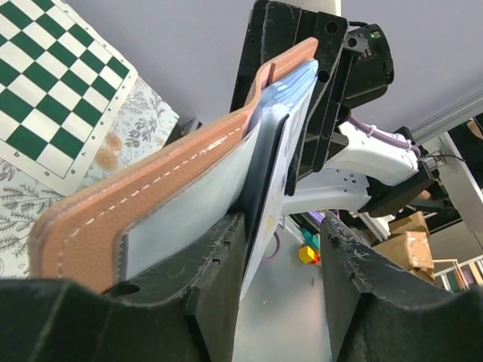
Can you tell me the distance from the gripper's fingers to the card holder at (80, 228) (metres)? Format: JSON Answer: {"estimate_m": 0.082}
